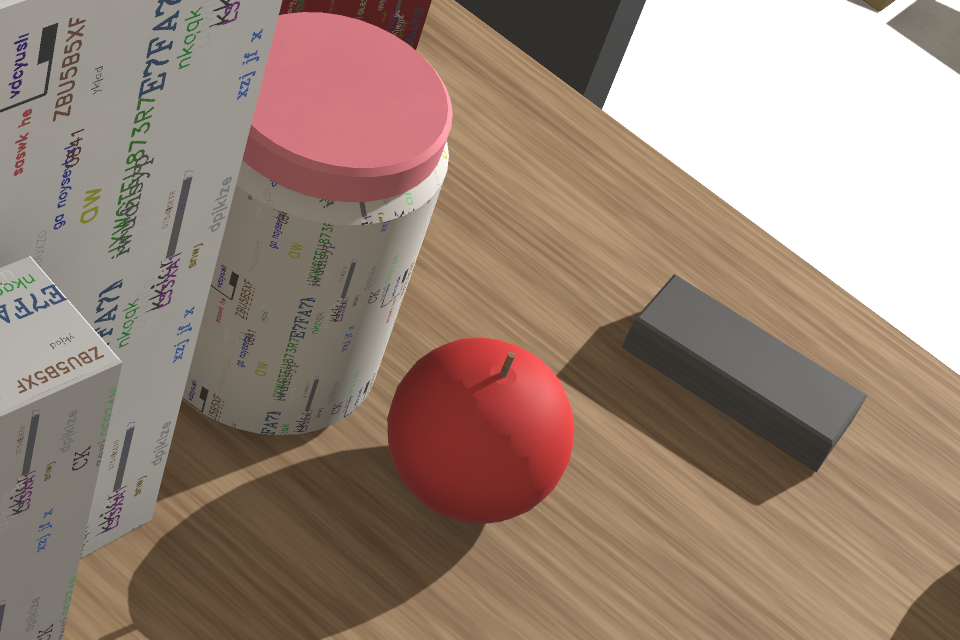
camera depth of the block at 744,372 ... 82.0 centimeters
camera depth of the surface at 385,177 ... 67.7 centimeters
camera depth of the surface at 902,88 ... 231.3 centimeters
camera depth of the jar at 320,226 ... 68.1 centimeters
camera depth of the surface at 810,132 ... 222.0 centimeters
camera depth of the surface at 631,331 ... 82.9 centimeters
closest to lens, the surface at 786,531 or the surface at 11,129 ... The surface at 11,129
